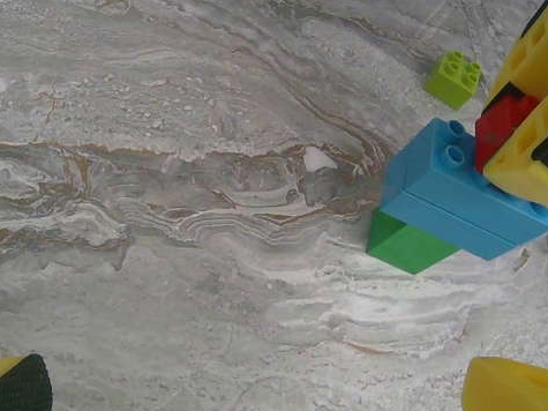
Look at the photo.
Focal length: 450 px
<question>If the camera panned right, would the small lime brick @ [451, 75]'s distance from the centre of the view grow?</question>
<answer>No</answer>
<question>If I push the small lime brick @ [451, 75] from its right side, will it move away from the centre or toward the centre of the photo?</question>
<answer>Toward the centre</answer>
